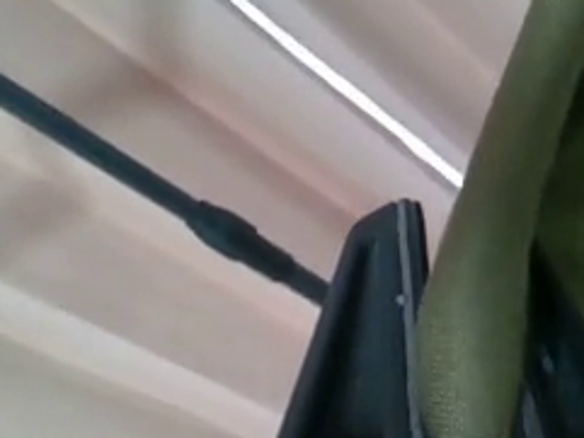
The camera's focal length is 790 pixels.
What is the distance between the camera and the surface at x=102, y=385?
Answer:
99.3cm
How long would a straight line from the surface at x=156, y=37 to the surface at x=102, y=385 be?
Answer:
44.5cm
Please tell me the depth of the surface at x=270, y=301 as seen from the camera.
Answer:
99.3cm
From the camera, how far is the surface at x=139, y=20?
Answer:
77.3cm
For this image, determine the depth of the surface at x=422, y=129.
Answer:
88.8cm
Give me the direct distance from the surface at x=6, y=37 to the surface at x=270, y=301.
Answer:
42.6cm
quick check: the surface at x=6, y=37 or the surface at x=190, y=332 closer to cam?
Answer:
the surface at x=6, y=37
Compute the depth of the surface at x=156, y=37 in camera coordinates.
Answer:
78.6cm
